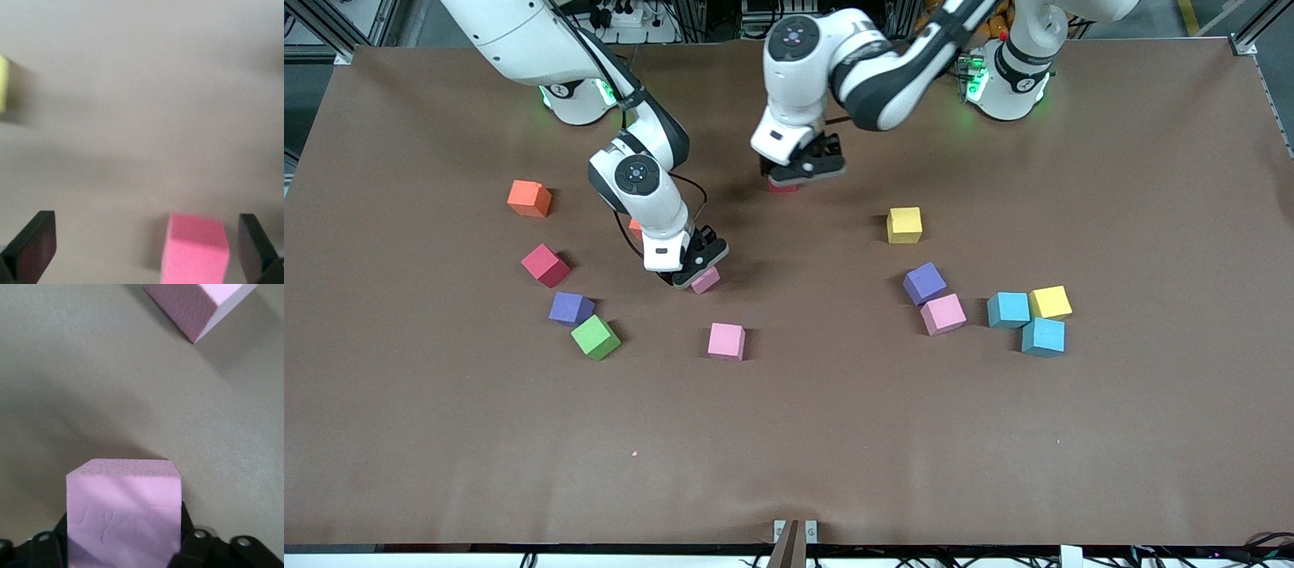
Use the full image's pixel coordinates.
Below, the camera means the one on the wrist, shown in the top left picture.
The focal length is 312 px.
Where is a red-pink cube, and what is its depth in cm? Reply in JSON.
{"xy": [193, 256], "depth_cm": 29.4}
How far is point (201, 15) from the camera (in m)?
0.313
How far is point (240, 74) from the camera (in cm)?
32.1
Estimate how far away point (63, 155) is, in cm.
34.3
